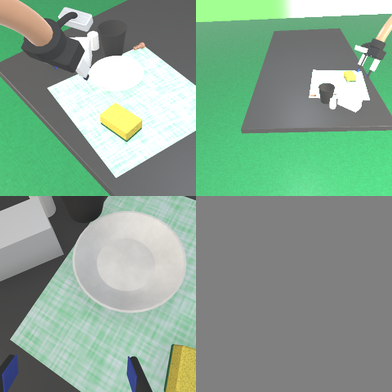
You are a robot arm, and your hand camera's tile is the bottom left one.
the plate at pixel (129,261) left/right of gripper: Right.
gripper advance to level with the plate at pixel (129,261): 14.2 centimeters.
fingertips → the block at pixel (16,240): 15.3 centimeters.
